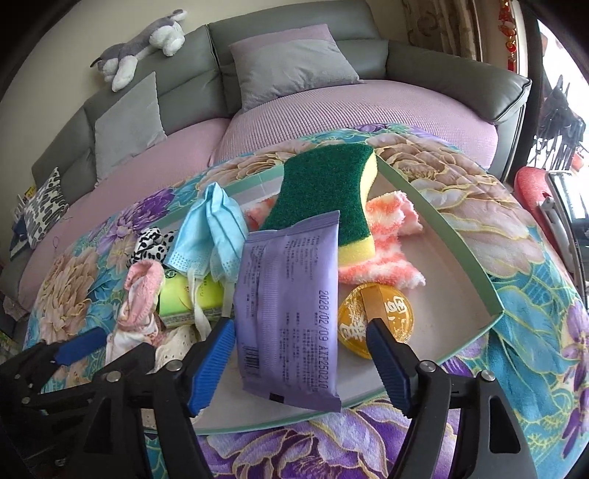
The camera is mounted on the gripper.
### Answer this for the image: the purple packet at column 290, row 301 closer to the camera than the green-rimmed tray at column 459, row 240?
Yep.

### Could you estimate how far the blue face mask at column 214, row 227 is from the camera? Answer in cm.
15.5cm.

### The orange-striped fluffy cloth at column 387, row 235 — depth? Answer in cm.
16.2cm.

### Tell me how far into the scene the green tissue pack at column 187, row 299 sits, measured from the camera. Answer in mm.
145mm.

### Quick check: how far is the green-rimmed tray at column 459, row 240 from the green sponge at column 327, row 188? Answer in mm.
104mm.

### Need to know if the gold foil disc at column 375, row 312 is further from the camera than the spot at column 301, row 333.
Yep.

